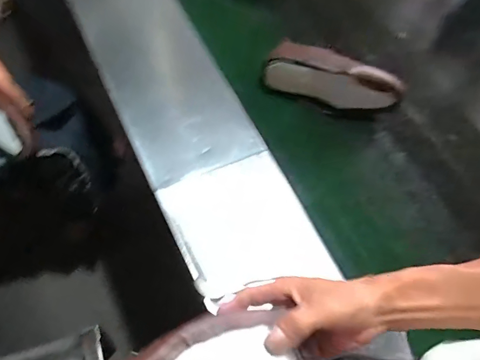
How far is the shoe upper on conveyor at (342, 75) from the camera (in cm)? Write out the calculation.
Endpoints: (266, 59), (401, 100)
Physical span ≈ 27.1 cm
Span in pixels = √((401 − 266)² + (100 − 59)²) = 141 px
Focal length ≈ 420 px
Distance from the camera = focal length × physical span ÷ span in pixels = 420 × 27.1 ÷ 141 = 80.7 cm
